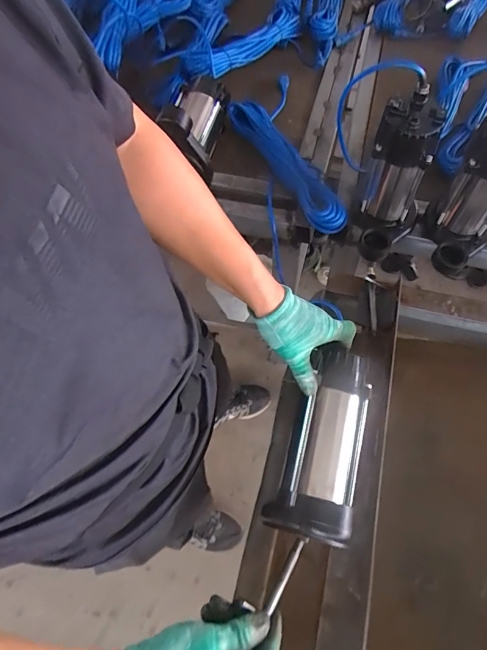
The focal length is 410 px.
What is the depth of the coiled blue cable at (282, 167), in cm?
79.7
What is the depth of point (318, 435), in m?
0.465
